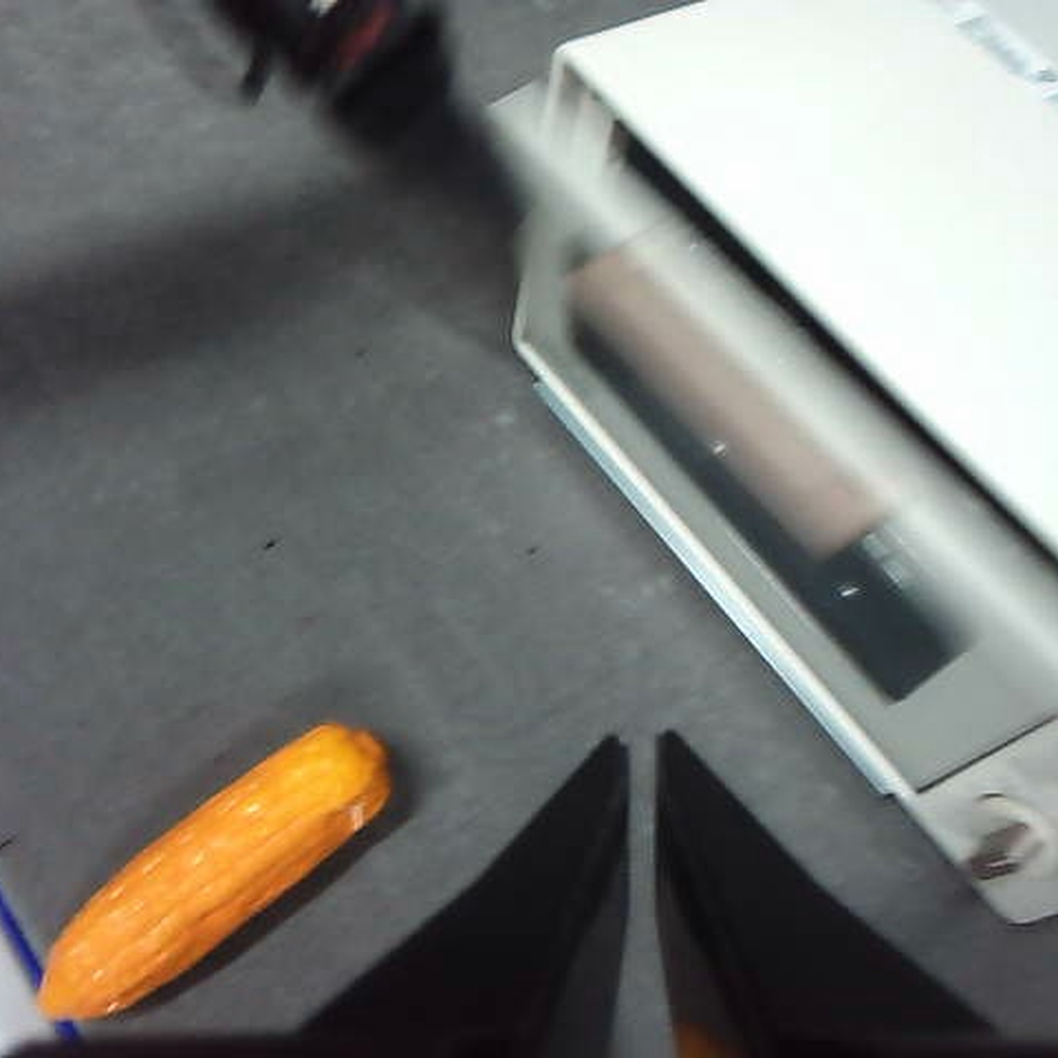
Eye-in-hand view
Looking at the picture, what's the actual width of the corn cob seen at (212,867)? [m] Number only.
0.043
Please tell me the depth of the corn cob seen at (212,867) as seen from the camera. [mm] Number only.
347
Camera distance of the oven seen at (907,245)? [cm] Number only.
35.5
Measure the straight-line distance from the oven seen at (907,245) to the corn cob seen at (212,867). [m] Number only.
0.327
